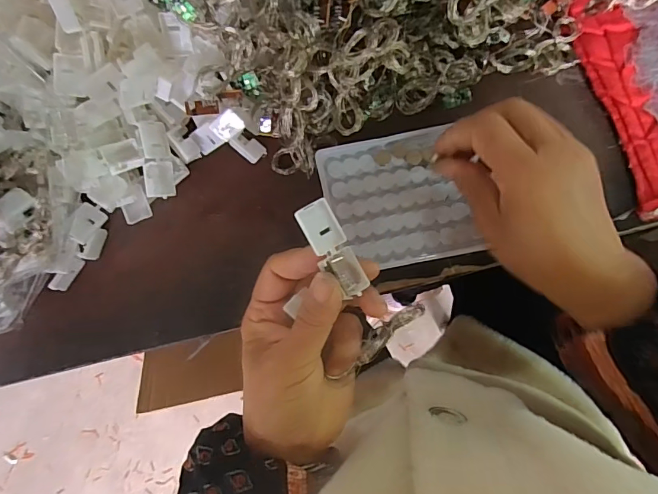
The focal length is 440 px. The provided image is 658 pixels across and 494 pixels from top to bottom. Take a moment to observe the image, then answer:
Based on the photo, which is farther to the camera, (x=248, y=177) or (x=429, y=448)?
(x=248, y=177)

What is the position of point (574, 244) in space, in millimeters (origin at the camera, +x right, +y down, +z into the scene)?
(133, -1, 236)

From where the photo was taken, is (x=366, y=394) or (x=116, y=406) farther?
(x=116, y=406)

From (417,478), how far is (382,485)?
0.72 inches

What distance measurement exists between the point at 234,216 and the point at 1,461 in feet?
3.765

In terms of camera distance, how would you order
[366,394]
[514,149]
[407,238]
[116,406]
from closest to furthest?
[514,149], [407,238], [366,394], [116,406]

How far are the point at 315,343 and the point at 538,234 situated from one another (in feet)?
0.455

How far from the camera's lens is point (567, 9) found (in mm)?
331

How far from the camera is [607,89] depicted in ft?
1.082

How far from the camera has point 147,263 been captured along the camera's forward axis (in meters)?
0.343

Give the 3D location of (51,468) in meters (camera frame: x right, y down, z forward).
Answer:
(-0.669, 0.532, 1.058)

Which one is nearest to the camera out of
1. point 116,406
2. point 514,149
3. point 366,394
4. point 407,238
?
point 514,149

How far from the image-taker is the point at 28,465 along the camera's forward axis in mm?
1062

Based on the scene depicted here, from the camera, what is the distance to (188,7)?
0.266 m

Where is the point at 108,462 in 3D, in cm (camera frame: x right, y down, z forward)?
(-53.4, 52.1, 106.2)

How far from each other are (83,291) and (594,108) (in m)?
0.418

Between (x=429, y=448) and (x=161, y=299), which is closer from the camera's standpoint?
(x=429, y=448)

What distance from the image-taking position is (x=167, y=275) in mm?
344

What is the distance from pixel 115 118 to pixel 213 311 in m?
0.159

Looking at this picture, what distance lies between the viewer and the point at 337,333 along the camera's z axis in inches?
10.50

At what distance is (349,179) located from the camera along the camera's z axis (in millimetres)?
320

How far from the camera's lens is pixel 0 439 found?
1.056m

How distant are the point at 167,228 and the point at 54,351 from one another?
0.129 meters
